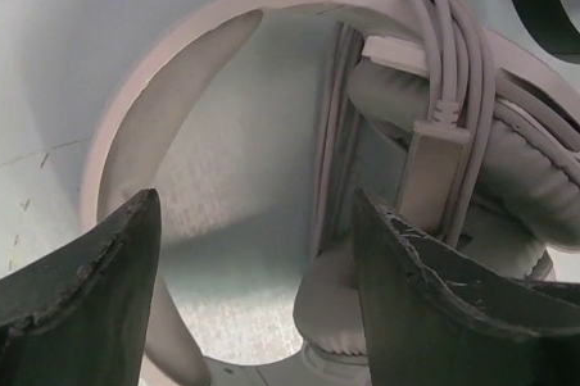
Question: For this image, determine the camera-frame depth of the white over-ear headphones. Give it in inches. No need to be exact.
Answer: 7

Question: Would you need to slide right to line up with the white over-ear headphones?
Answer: yep

